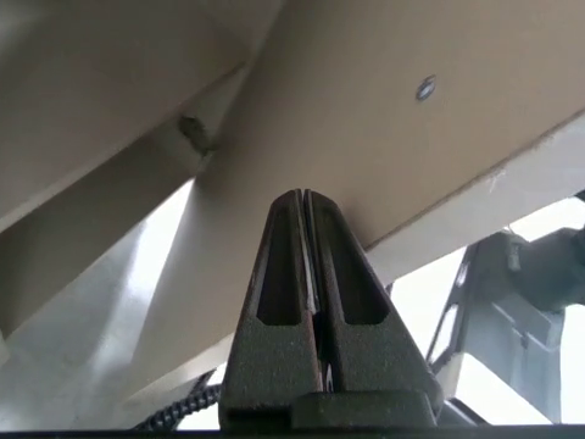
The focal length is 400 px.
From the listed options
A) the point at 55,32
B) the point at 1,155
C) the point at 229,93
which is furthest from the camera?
the point at 229,93

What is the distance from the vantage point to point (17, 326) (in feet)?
1.60

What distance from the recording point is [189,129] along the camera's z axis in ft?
2.00

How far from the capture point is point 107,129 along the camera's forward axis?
363 mm

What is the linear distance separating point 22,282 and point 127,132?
301 mm

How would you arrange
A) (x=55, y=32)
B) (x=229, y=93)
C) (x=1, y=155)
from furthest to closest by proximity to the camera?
(x=229, y=93)
(x=55, y=32)
(x=1, y=155)

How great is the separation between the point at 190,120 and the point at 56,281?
30.2 centimetres

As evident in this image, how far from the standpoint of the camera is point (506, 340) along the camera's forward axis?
16.30 inches

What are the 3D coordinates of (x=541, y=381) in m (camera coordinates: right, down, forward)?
(0.252, 0.164, 0.408)

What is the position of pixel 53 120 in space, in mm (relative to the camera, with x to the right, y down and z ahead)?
(-212, -88, 341)

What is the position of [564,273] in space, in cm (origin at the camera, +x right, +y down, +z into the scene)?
(27.8, 5.6, 41.5)

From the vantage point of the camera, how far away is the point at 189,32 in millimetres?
469

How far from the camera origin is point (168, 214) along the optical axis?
785 mm

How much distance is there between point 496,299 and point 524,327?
0.04 metres

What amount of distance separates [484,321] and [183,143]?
1.637 feet

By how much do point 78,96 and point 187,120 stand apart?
0.824ft

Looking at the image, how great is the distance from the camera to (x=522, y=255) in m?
0.45

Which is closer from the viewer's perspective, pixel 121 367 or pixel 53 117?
pixel 53 117

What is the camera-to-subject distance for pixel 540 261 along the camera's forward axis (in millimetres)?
432

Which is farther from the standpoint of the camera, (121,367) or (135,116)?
(121,367)

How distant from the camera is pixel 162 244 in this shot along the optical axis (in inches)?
30.00

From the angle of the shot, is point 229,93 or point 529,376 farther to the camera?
point 229,93

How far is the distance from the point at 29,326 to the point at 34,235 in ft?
0.52
